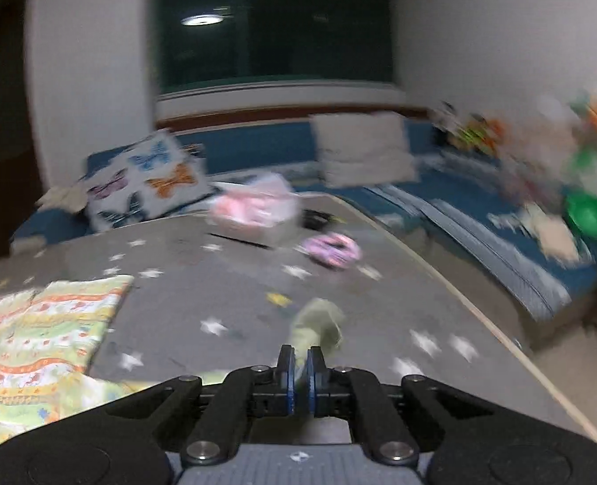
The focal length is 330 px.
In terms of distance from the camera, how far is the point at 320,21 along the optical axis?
238.5 centimetres

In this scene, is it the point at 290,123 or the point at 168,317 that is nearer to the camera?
the point at 168,317

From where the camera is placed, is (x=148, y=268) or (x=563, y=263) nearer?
(x=148, y=268)

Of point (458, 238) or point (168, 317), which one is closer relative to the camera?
point (168, 317)

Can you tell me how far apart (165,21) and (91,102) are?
3.388ft

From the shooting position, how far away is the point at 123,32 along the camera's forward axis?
1.45 m

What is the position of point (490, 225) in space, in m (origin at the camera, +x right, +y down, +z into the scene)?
(0.785, -0.086, 1.174)

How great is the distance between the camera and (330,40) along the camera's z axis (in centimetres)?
249.0

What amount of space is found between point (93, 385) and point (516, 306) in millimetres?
1172

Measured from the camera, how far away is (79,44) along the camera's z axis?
1378 mm

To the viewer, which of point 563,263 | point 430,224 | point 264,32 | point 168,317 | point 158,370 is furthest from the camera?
point 264,32

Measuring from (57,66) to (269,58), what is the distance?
1.67 meters

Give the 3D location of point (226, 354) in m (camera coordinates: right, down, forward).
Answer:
(-0.059, 0.089, 0.249)

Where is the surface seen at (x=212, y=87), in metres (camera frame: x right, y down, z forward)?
(-0.659, -1.223, 2.288)

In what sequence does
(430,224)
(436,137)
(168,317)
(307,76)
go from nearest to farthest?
(168,317)
(430,224)
(436,137)
(307,76)

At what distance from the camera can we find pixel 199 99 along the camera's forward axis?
2.20 meters

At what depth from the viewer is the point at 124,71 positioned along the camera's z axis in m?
1.58

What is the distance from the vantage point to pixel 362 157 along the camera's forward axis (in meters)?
1.89

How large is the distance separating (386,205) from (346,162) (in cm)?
50.3

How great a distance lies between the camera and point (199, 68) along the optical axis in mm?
2296

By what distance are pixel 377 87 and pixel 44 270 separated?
2.80 metres

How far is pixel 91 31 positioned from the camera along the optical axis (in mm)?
1370

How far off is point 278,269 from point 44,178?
2.12 meters
